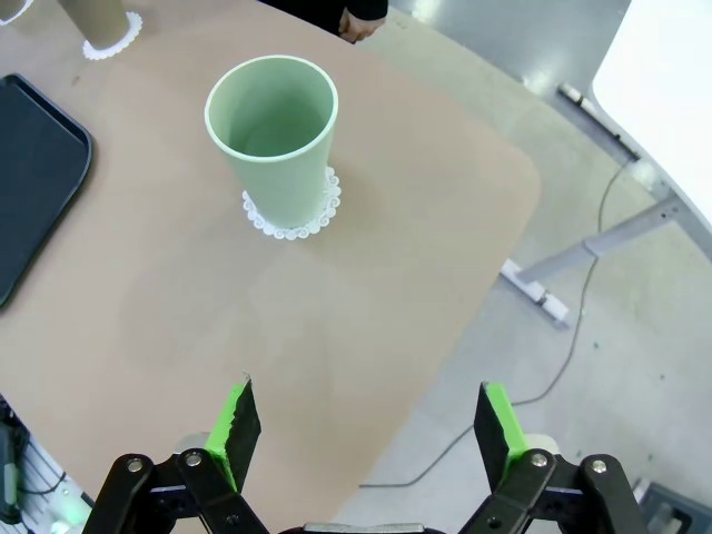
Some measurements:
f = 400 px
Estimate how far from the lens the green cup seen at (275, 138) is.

Depth: 35.5 cm.

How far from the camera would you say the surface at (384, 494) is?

Depth: 117.5 cm.

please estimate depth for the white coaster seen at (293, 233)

Around 38.8 cm.

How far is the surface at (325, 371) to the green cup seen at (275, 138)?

That's roughly 22.0 cm.

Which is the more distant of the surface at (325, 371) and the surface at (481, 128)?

Farther: the surface at (481, 128)

